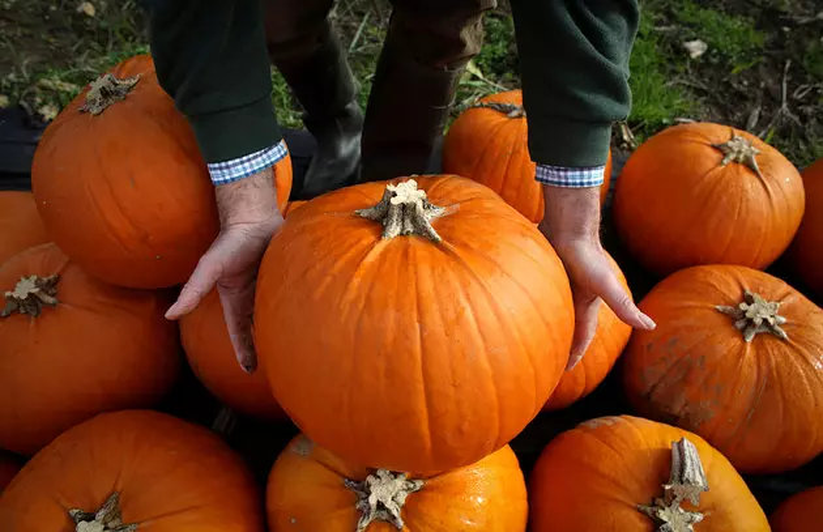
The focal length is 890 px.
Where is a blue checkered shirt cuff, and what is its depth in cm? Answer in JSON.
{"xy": [247, 164], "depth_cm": 94.4}
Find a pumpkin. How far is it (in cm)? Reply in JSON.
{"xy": [412, 322], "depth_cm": 78.5}
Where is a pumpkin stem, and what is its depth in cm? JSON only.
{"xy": [404, 212], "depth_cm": 81.7}
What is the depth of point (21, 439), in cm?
107.9
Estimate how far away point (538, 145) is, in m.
0.953
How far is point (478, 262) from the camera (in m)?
0.808
